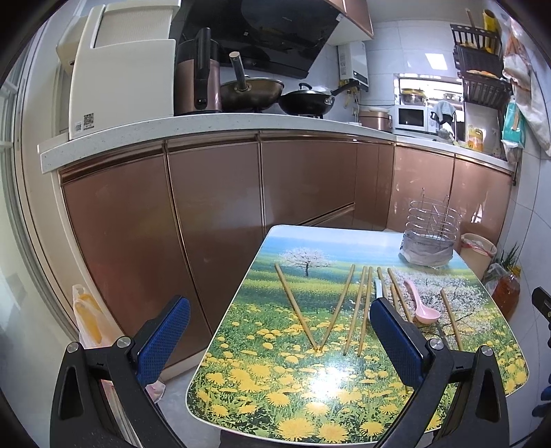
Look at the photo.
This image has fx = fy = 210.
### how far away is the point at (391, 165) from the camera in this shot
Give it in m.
About 1.254 m

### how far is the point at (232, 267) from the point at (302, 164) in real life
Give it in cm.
About 40.2 cm

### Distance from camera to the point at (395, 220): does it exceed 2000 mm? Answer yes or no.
No

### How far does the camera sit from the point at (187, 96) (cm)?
About 41.2 cm

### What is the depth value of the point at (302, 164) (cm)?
About 67.9 cm

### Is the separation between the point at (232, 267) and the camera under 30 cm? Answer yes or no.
No

